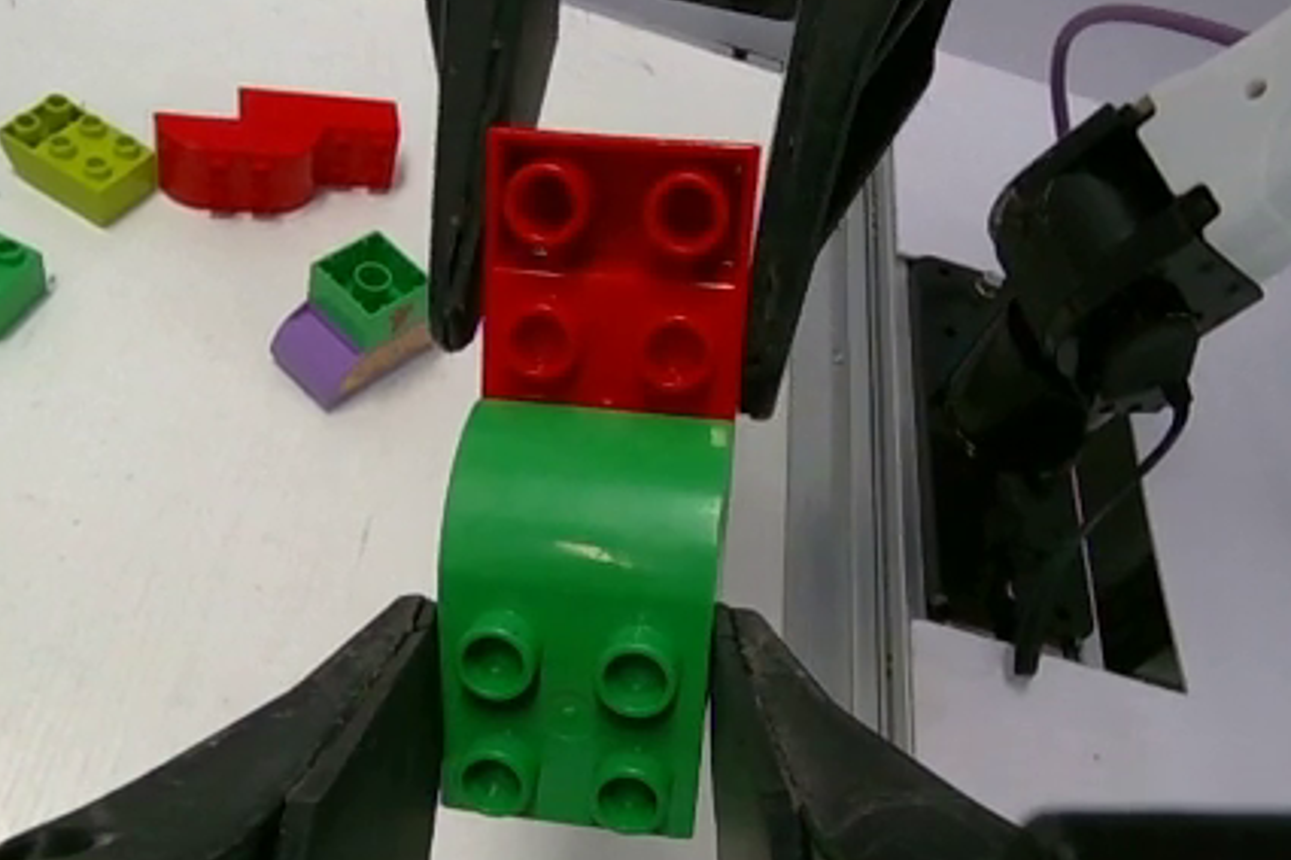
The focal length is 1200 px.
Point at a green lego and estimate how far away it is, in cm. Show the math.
Location: (59, 150)
Edge pixels: (55, 196), (100, 120)
Size in pixels = √((100 - 55)² + (196 - 120)²) = 88 px
True size ≈ 3.4 cm
Distance = focal length · true size / size in pixels = 1200 · 3.4 / 88 = 46.4 cm
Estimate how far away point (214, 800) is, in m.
0.08
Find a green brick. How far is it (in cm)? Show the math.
Location: (587, 515)
Edge pixels: (555, 818), (595, 412)
Size in pixels = √((595 - 555)² + (818 - 412)²) = 408 px
True size ≈ 4.8 cm
Distance = focal length · true size / size in pixels = 1200 · 4.8 / 408 = 14.1 cm
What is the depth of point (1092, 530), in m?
0.52
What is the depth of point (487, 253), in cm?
14.1
